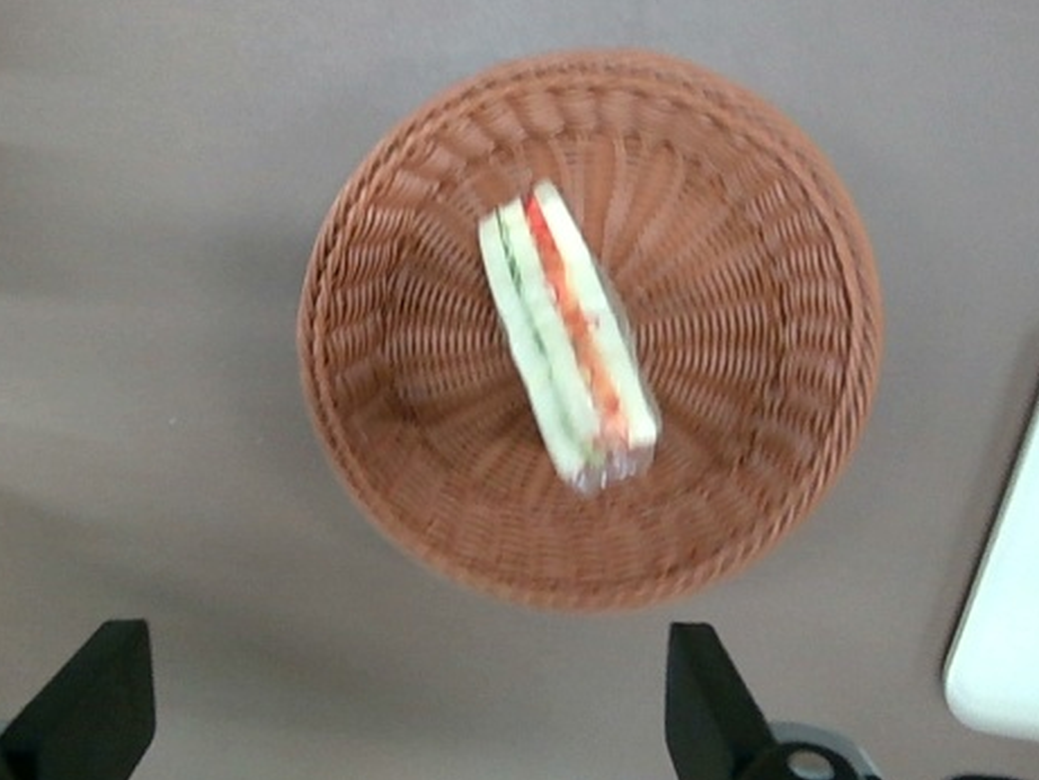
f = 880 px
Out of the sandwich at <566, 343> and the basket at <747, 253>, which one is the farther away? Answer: basket
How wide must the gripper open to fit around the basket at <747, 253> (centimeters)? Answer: 29.0
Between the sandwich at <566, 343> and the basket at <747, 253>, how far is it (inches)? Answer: 5.3
